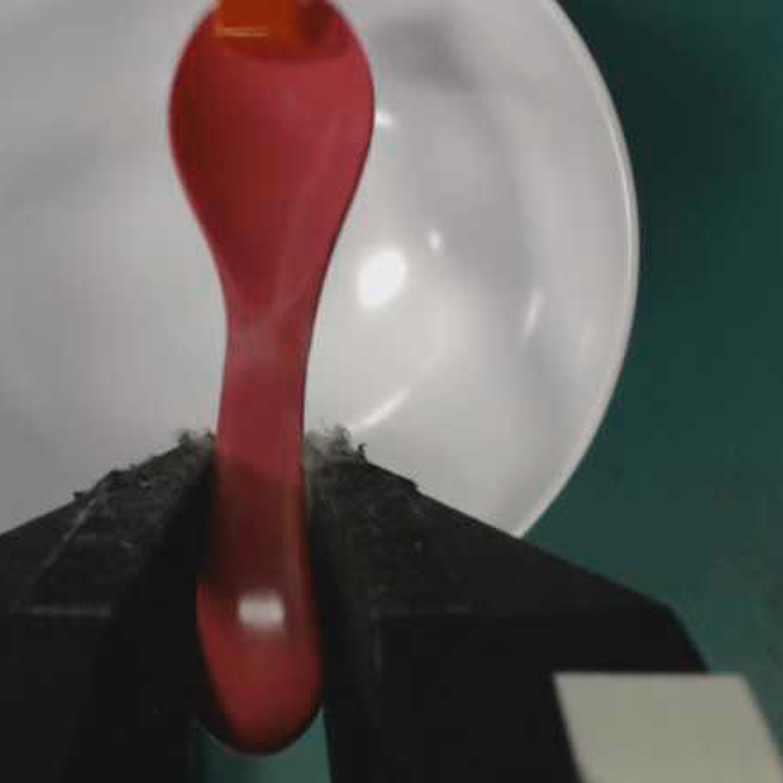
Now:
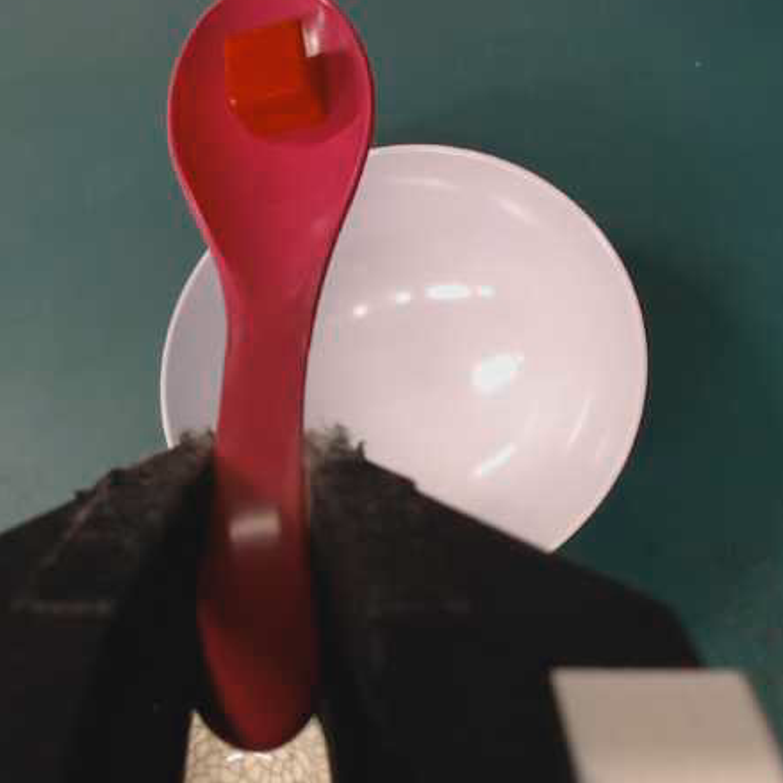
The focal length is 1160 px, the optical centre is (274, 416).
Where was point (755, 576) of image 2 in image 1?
[774, 500]
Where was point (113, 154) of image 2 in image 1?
out of view
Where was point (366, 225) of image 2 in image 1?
out of view
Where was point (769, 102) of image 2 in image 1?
out of view
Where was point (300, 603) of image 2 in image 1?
moved
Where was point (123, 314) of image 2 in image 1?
out of view
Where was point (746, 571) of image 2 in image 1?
[762, 492]
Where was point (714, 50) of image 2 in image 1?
out of view
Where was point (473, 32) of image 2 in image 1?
out of view
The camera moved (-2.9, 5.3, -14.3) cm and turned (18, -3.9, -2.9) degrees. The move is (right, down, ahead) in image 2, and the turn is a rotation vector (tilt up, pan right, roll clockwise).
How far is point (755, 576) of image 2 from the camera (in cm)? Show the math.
Same point in image 1: (774, 500)
Lens distortion: small
With the camera's turn undone = (774, 500) rotated by (-18, 3.9, 2.9) degrees = (902, 930)
Disparity in y = 930 - 576 = 354 px
Pixels from centre = 930 - 416 = 514 px
Depth = (focal length * move down - pixels from centre * move ahead) / disparity = (1160 * 5.3 - 514 * (-14.3)) / 354 = (6148 - (-7350.2)) / 354 = 13498.2 / 354 = 38.1 cm
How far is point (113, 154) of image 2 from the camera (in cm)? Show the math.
Same point in image 1: out of view, so can't triangulate
Depth ~ 50.0 cm
